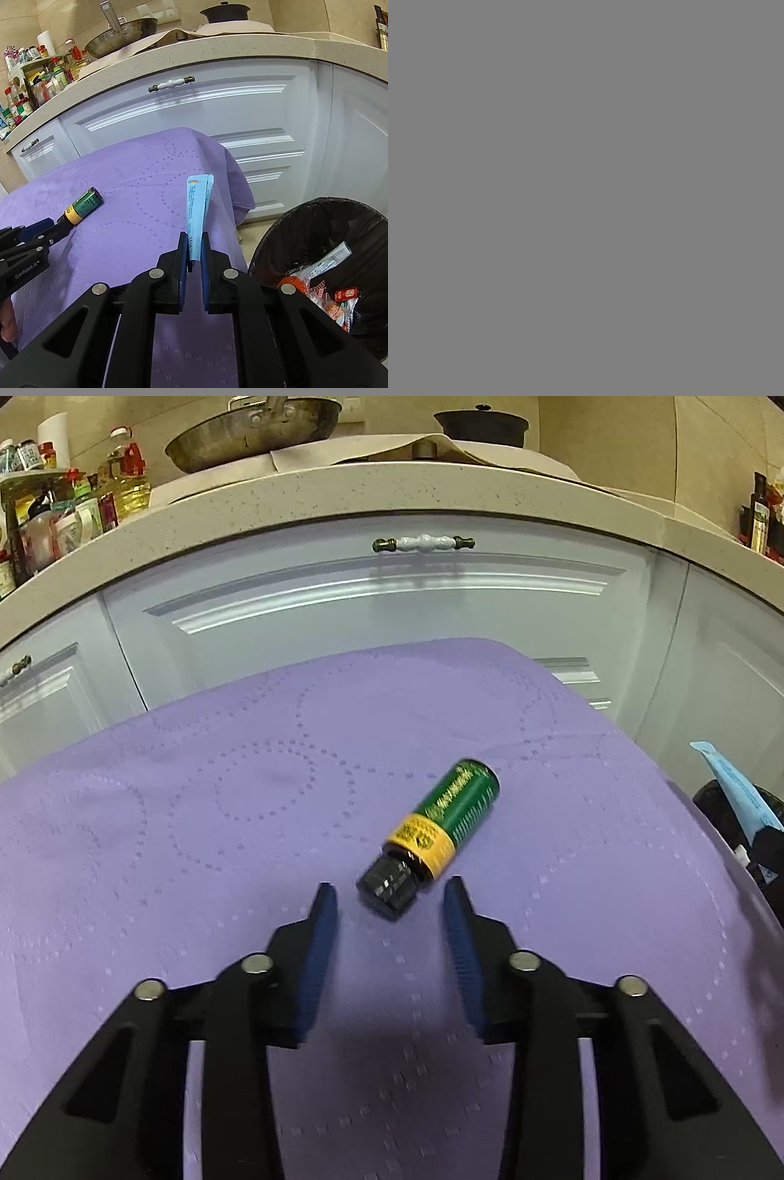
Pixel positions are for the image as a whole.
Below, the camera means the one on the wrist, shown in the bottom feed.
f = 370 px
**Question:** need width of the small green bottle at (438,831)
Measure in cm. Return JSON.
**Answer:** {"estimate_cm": 2.3}

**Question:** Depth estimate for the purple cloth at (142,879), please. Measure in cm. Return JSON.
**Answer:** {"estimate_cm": 15.0}

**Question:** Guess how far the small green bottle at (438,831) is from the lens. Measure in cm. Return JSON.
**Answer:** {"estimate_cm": 13.4}

